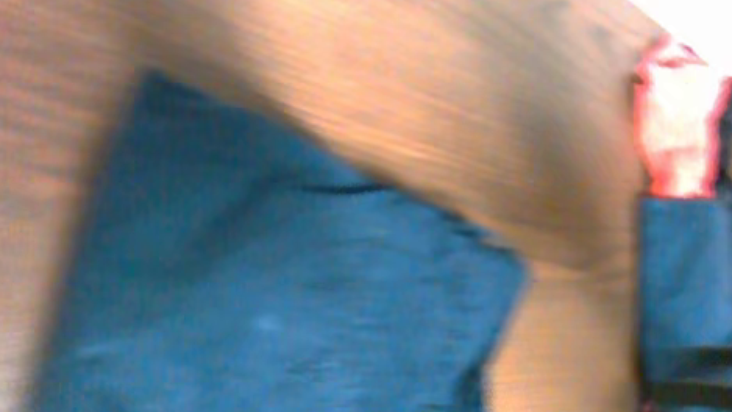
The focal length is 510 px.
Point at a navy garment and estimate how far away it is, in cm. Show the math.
Location: (286, 297)
Endpoints: (63, 303), (481, 394)
Size in pixels = √((481 − 63)² + (394 − 303)²) = 428 px
Actual size ≈ 26.3 cm
Depth = focal length × actual size / size in pixels = 510 × 26.3 / 428 = 31.3 cm
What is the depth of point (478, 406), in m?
0.378
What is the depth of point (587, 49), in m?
0.519
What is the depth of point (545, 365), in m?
0.431
